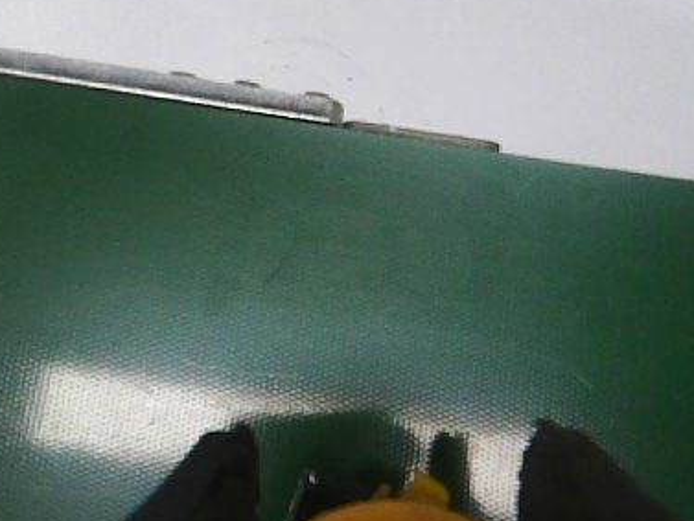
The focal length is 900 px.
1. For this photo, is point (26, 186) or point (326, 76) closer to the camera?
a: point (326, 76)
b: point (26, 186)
b: point (26, 186)
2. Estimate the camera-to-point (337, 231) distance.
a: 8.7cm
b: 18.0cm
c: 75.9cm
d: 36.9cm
b: 18.0cm
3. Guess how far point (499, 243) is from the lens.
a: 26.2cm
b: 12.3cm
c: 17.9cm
c: 17.9cm
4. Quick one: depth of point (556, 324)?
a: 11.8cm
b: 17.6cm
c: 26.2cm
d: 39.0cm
b: 17.6cm
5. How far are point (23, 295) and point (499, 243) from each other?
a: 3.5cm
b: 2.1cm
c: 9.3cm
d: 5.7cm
c: 9.3cm
